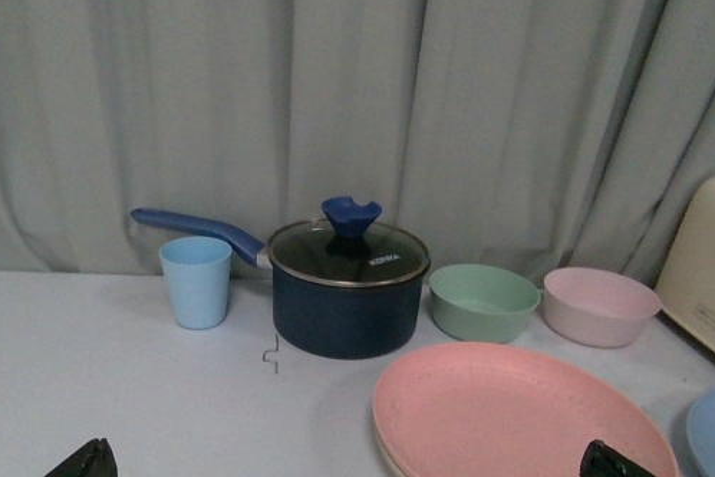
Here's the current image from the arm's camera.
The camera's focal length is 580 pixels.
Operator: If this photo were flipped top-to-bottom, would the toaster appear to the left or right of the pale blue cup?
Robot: right
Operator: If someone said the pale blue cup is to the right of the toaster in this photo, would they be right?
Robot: no
